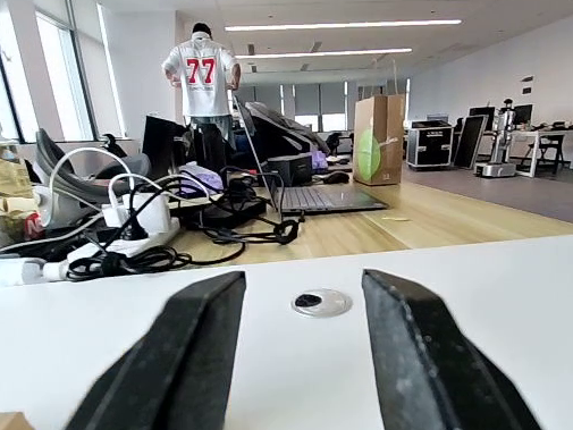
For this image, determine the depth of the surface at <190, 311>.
0.07 m
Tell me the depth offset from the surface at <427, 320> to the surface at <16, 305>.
0.30 m
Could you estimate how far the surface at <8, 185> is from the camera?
0.52 m
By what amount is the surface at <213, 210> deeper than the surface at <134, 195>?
0.18 m
